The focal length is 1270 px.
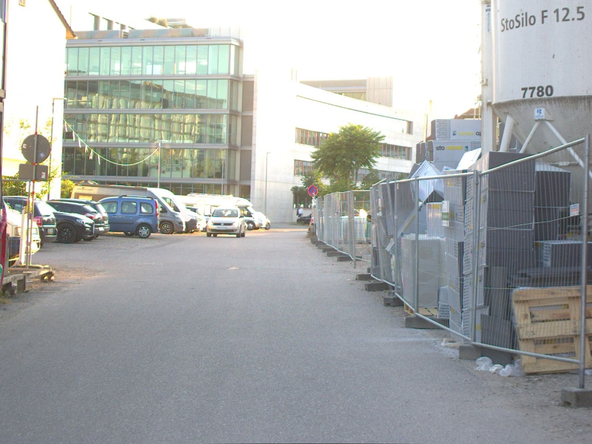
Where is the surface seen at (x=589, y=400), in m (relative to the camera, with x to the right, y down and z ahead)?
(2.60, 1.57, 11.19)

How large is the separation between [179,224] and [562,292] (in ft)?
193

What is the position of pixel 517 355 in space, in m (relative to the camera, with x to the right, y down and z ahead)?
(2.10, 1.26, 11.98)

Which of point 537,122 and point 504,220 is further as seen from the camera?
point 537,122

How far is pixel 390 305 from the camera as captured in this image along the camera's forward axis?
22.2m

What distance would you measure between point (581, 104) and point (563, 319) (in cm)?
312

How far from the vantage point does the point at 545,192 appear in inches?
507

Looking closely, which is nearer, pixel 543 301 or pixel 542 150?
pixel 543 301

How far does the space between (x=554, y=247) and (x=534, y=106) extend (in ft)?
5.68

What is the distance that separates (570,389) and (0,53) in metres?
10.2

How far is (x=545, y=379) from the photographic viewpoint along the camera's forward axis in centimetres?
1165

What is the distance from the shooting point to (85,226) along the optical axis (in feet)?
147

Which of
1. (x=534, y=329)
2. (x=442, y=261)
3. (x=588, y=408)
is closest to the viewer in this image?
(x=588, y=408)

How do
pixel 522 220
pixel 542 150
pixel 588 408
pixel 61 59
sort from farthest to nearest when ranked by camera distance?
pixel 61 59
pixel 542 150
pixel 522 220
pixel 588 408

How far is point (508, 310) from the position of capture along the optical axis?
12.6 meters

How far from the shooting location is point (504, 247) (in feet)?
41.8

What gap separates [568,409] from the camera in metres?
10.7

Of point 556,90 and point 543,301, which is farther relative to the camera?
point 556,90

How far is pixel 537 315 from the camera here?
1173cm

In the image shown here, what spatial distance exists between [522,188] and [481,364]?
1816 millimetres

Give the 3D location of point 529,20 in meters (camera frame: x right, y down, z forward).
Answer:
(2.67, -2.29, 14.44)

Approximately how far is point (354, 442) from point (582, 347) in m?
3.54

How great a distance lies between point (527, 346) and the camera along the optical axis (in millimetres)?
11725
